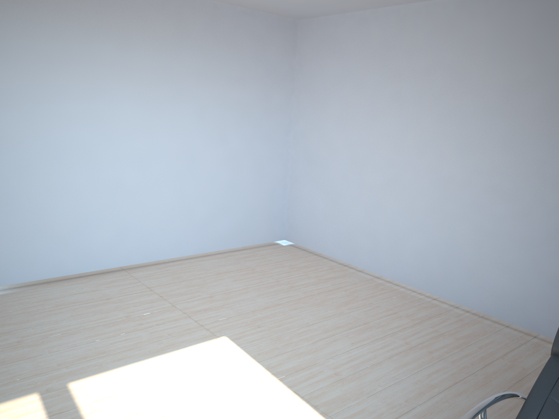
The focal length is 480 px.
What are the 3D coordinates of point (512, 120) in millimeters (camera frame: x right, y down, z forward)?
(2029, -778, 4219)

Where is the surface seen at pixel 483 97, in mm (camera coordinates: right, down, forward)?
(1857, -1014, 4397)

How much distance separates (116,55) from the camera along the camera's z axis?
15.7ft

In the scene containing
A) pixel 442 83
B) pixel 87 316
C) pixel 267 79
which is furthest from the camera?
pixel 267 79

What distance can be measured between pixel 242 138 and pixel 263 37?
125 centimetres

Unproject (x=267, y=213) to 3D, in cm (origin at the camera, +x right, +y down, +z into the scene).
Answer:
(-16, 5, 644)

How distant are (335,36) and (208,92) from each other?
164 cm

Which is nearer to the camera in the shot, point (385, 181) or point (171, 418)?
point (171, 418)

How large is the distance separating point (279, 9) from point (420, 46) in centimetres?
171

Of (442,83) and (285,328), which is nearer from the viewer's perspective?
(285,328)

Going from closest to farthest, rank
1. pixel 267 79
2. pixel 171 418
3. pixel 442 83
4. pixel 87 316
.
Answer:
pixel 171 418 → pixel 87 316 → pixel 442 83 → pixel 267 79

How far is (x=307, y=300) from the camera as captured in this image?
187 inches

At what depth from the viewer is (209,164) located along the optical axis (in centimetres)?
571

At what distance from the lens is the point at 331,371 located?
3.46 metres

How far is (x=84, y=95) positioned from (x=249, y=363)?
3000 millimetres

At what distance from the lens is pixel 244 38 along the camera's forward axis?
5692mm

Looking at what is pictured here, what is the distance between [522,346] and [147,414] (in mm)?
3042

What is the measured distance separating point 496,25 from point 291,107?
2745 millimetres

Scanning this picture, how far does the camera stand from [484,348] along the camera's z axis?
156 inches

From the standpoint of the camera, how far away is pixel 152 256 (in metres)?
5.47

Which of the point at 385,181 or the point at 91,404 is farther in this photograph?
the point at 385,181

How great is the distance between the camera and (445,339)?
4.08m

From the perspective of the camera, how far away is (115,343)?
12.0 ft
